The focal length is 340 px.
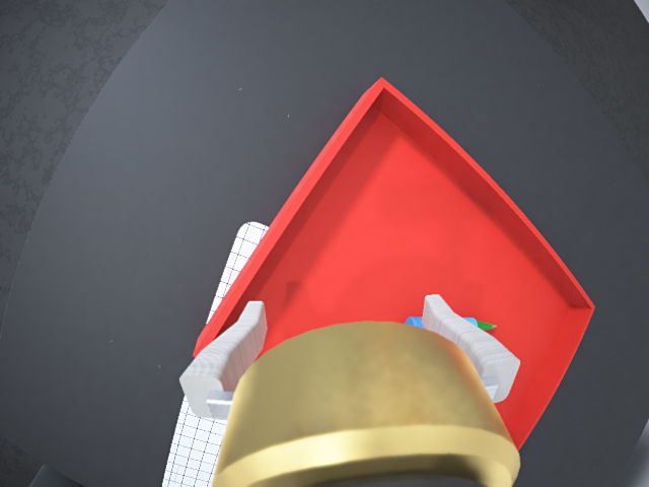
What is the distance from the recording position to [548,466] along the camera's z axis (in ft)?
1.065

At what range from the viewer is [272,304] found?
21.3 centimetres

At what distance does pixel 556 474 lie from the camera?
0.336 meters

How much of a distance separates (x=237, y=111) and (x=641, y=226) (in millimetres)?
566

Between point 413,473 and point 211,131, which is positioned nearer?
point 413,473

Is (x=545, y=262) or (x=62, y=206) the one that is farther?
(x=545, y=262)

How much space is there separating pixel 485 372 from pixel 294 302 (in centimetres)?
13.4

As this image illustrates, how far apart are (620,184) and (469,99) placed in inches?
11.50

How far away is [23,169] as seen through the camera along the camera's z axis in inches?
33.91

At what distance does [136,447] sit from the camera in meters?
0.193

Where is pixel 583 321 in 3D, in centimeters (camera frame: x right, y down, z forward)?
(26.9, 8.1, 27.2)

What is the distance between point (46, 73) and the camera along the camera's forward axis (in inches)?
33.58

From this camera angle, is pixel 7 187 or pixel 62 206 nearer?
pixel 62 206

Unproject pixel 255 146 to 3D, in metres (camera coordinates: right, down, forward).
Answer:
(-0.045, -0.062, 0.209)

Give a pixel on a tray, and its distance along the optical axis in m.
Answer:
(411,247), 0.237 m

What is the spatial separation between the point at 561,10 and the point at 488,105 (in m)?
2.482

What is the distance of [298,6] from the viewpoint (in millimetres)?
210

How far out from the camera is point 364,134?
224mm
